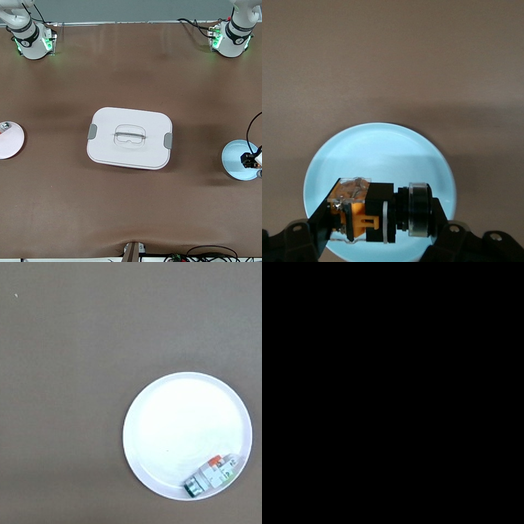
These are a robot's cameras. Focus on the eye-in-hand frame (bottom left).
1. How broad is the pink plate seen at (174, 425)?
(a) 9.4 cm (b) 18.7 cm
b
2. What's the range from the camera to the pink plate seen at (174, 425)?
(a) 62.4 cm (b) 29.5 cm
a
